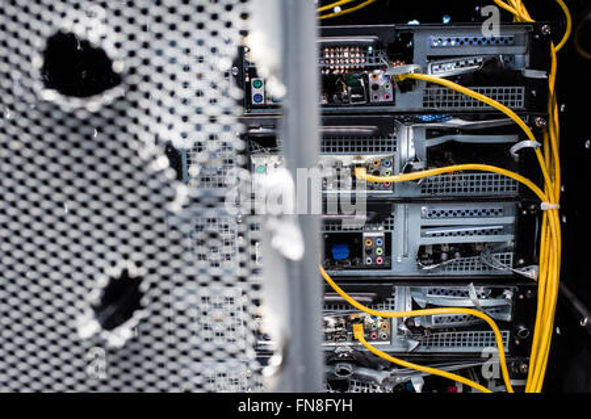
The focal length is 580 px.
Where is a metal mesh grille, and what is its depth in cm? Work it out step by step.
Pixel: (469, 103)
Edges: (423, 99), (524, 96)
Size in the image = √((524 − 423)² + (99 − 96)²) = 101 px
Actual size ≈ 10.6 cm
Depth = focal length × actual size ÷ size in the image = 580 × 10.6 ÷ 101 = 60.9 cm
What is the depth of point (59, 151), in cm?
40.5
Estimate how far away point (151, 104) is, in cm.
41.4
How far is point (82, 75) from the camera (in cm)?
45.7
